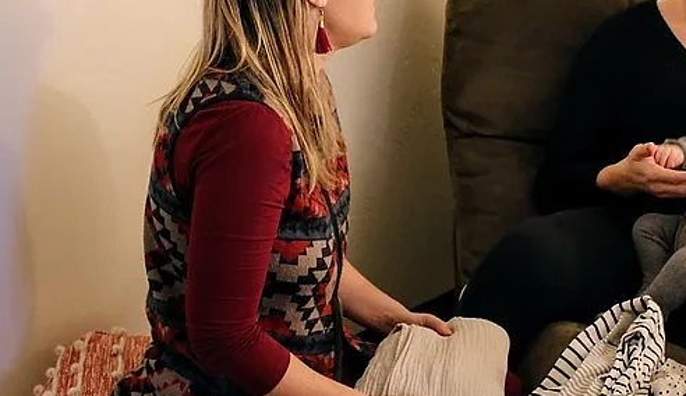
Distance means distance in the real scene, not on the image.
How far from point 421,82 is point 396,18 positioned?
0.58 ft

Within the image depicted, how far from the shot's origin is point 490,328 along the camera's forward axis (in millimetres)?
1718

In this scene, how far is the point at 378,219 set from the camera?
247cm

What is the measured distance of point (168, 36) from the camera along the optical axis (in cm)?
193

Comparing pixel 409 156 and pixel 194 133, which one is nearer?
pixel 194 133

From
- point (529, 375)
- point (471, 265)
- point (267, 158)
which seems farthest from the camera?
point (471, 265)

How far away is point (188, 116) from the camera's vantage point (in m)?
1.44

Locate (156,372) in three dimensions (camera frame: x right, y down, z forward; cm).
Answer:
(-23, 21, 154)

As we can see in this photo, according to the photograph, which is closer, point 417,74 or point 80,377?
point 80,377

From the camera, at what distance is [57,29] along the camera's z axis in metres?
1.78

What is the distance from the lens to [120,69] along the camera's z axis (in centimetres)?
188

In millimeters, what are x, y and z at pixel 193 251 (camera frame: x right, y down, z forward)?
(-166, 59, 1399)

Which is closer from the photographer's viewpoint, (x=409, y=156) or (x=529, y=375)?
(x=529, y=375)

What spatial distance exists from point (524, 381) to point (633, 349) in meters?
0.18

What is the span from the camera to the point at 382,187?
8.05 ft

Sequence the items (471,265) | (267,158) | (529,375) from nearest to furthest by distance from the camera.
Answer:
(267,158)
(529,375)
(471,265)

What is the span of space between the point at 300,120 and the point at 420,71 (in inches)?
40.4

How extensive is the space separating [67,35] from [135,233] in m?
0.36

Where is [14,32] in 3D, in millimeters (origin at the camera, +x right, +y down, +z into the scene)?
(-449, -228, 1726)

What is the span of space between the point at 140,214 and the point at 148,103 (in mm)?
183

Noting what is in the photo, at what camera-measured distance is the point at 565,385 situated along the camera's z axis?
1627mm

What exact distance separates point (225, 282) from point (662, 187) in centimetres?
77

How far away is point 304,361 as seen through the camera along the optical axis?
5.10 feet
